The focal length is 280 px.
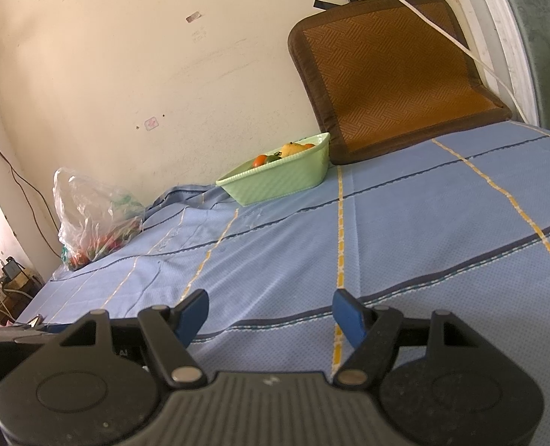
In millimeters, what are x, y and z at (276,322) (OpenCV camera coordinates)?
(1, 66, 178)

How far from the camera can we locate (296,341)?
15.8 cm

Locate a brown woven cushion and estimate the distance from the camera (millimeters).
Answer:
(393, 73), 440 millimeters

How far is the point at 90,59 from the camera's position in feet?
1.601

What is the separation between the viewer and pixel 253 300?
0.687 ft

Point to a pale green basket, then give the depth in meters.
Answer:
[276, 180], 0.376 meters

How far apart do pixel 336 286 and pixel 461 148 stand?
261 millimetres

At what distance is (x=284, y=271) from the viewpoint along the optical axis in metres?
0.224

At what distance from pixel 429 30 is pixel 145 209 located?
746 millimetres

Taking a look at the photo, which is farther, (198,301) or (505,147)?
(505,147)

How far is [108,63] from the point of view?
19.49 inches

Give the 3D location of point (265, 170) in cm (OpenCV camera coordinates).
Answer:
(-1.3, -7.0, 36.9)

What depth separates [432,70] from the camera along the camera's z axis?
16.67 inches

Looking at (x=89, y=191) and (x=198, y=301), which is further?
(x=89, y=191)

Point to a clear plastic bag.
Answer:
[95,215]

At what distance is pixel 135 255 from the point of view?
1.404 feet

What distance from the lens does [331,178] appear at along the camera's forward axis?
1.253 ft

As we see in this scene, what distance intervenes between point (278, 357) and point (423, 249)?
12.1 centimetres

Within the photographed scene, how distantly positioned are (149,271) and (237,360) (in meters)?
0.235
